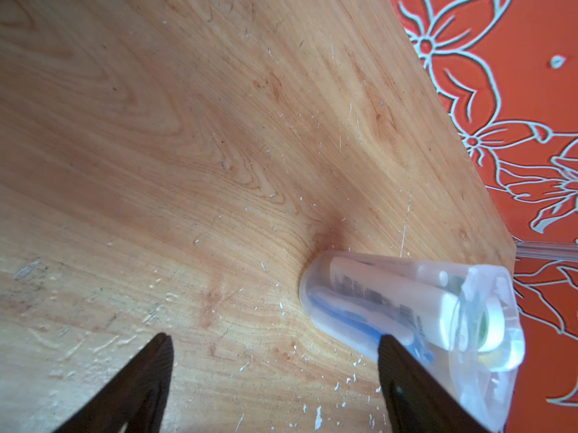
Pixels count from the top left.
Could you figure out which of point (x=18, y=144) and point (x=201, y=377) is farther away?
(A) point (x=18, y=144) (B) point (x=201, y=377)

(B)

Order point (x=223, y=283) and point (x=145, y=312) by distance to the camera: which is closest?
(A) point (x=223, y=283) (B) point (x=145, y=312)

(B)

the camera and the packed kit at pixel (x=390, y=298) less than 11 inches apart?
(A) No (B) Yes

(B)

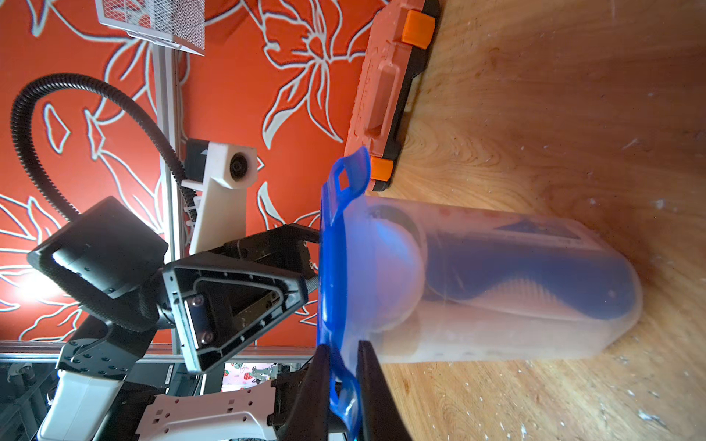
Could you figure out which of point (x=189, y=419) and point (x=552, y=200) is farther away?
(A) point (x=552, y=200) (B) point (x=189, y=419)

(B)

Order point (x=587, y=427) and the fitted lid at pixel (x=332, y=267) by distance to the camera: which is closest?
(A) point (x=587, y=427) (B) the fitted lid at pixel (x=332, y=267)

(B)

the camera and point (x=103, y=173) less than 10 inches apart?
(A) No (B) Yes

(A)

